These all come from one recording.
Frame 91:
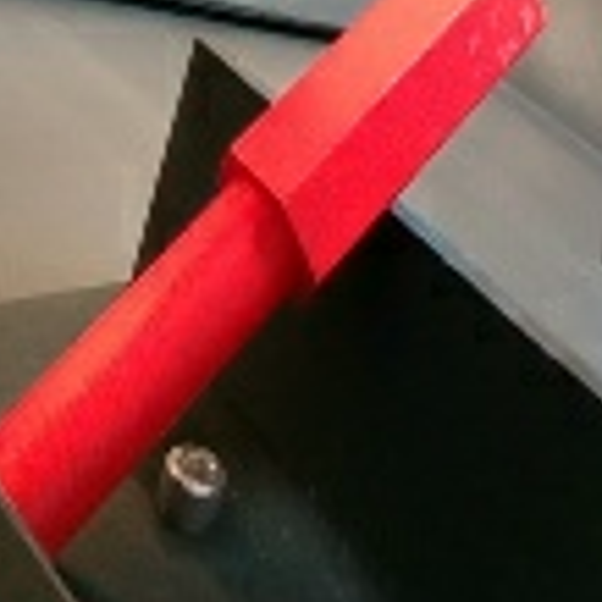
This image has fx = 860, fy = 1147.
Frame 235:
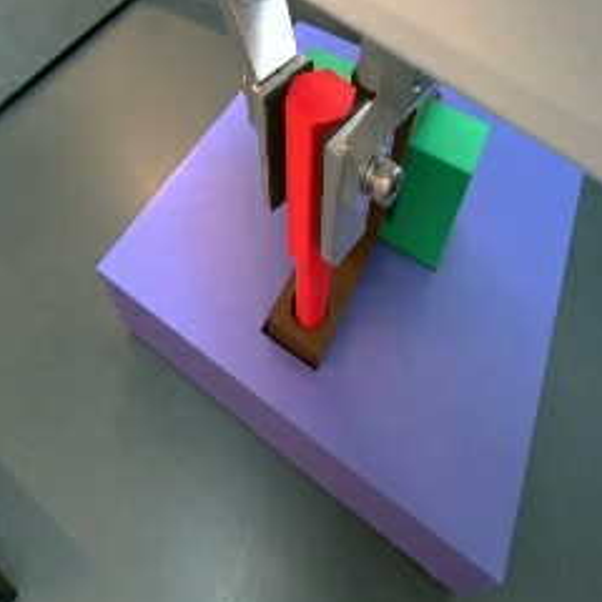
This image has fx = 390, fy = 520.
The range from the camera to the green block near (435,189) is 7.5 inches.
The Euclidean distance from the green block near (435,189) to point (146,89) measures 11.9 inches.
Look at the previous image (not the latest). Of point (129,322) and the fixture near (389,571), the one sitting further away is the fixture near (389,571).
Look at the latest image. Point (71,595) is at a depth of 7.8 inches.
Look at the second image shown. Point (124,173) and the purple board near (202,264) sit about 6.0 inches from each other.
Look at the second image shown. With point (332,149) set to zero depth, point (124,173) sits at 8.1 inches.
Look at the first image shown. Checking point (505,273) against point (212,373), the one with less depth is point (212,373).
